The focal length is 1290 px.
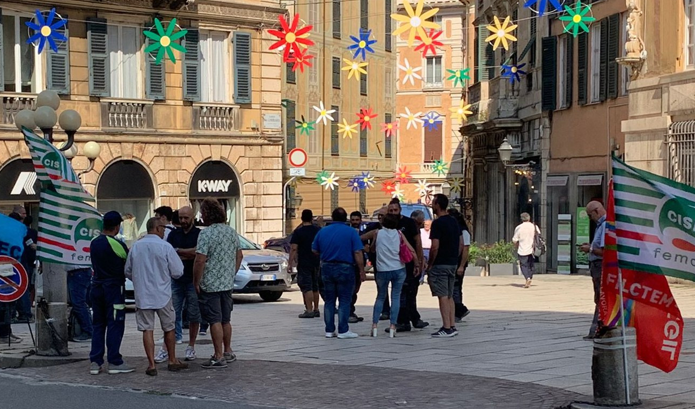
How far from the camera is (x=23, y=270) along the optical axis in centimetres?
1564

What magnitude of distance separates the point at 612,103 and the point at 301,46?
9766 millimetres

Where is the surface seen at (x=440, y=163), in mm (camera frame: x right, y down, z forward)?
(5027, -2225, 69693)

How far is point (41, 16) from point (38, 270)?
11.0 meters

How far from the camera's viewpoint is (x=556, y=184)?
34.9m

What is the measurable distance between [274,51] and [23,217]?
17393 mm

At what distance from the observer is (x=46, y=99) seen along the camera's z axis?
56.0 feet

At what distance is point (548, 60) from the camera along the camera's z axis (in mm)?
35143

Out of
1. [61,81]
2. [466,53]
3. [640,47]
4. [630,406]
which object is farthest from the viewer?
[466,53]

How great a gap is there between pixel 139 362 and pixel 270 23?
23.4 m

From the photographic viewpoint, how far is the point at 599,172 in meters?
32.1

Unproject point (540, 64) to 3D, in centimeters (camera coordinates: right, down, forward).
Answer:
(548, -398, 3664)

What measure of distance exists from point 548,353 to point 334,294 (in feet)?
10.7

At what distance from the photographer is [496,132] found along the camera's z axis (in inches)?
1641

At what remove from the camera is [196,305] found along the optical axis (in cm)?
1469

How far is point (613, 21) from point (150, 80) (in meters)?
12.3

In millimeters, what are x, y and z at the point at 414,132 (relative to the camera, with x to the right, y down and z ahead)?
(3900, -4202, 75404)

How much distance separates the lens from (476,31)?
1872 inches

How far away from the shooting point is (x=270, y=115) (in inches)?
1475

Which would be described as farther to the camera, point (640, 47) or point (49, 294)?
point (640, 47)

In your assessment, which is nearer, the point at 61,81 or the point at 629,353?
the point at 629,353

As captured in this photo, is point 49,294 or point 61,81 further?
point 61,81

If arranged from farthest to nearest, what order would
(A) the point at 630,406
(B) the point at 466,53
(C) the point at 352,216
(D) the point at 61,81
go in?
(B) the point at 466,53, (D) the point at 61,81, (C) the point at 352,216, (A) the point at 630,406
